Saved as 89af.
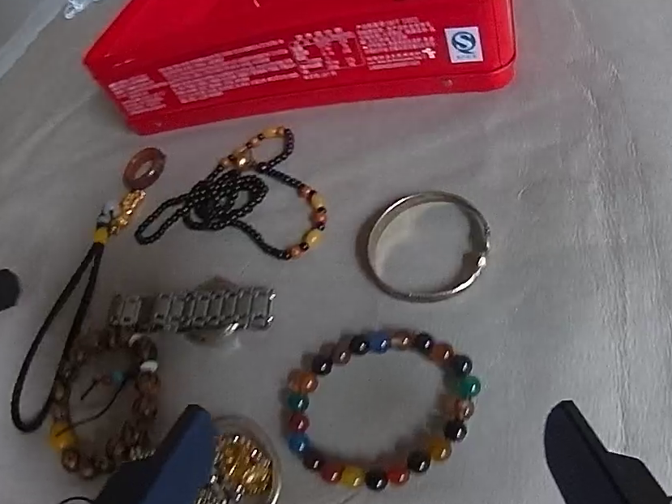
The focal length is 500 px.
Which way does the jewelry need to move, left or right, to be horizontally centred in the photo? left
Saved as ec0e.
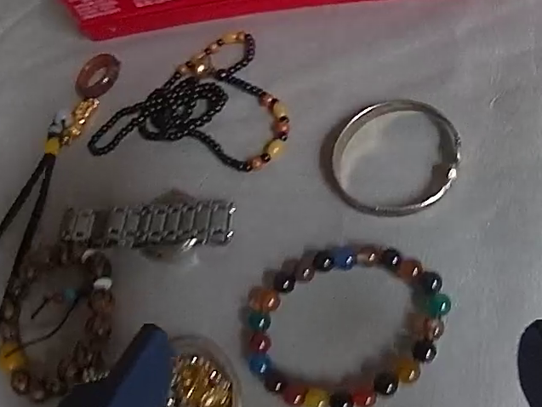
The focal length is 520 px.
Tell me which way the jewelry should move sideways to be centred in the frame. left
